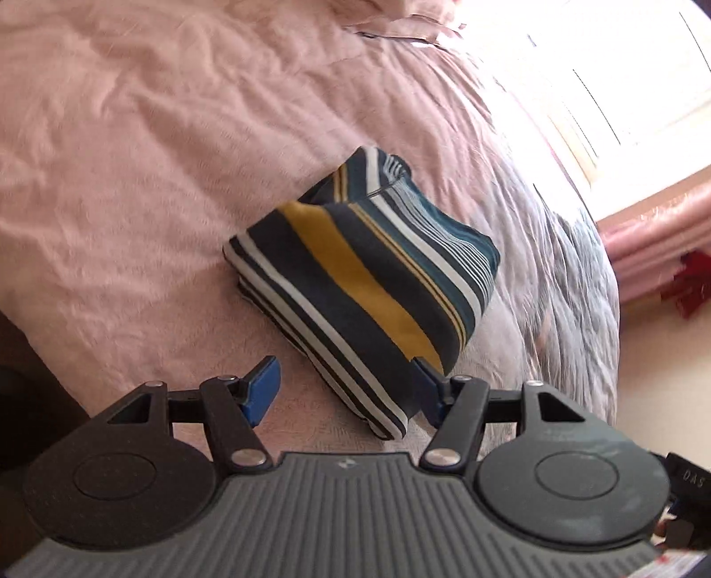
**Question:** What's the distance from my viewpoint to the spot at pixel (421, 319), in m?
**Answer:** ~0.296 meters

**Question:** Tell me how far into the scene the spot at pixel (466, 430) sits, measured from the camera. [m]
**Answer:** ~0.069 meters

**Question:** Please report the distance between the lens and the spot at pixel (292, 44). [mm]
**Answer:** ~457 millimeters

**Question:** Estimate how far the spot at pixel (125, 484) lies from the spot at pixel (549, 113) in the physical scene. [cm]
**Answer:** ~279.1 centimeters

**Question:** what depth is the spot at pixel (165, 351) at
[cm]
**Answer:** ~22.1 centimeters

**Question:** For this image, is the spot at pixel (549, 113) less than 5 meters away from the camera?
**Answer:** yep

